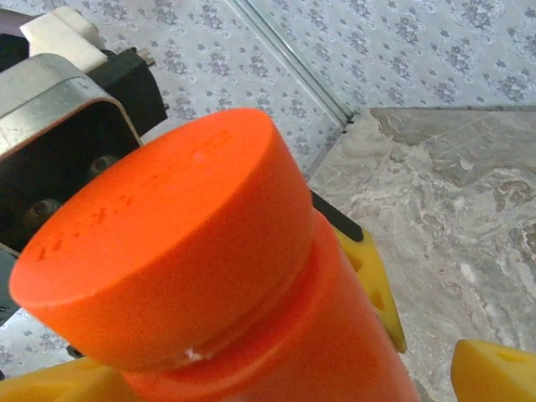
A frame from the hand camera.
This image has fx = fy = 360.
If image x increased to the left instead, would the x of the orange plastic bottle at column 307, row 371 minus the x of the round orange cap at column 159, row 232 be negative or positive?
negative

Mirror this picture across its vertical midline: is the round orange cap at column 159, row 232 now right or left of centre?
right

After applying np.flipud to the image, which would appear lower, the orange plastic bottle at column 307, row 371 or the round orange cap at column 159, row 232?
the round orange cap

